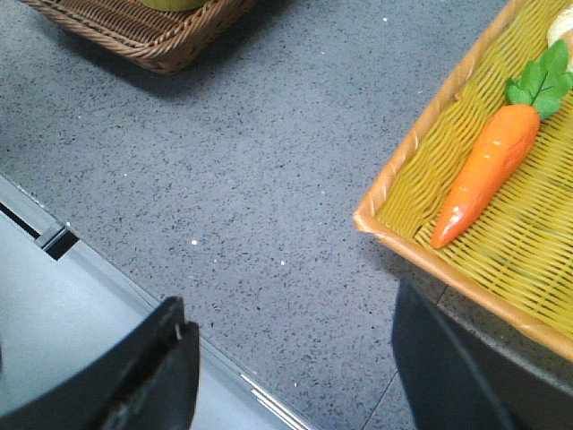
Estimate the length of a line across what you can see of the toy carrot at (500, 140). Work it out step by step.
Physical size: about 18.7 cm
Edges: (431, 243), (566, 46)
Size in the image = sqrt((566 - 431)^2 + (243 - 46)^2) = 239 px
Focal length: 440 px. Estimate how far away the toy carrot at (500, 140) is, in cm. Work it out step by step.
Distance from the camera = focal length * physical size / size in the image = 440 * 18.7 / 239 = 34.4 cm
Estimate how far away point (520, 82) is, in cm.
37.6
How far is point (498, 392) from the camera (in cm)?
6.8
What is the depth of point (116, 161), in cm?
39.4
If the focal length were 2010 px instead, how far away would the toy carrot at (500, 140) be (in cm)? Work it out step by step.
Distance from the camera = focal length * physical size / size in the image = 2010 * 18.7 / 239 = 157.3 cm
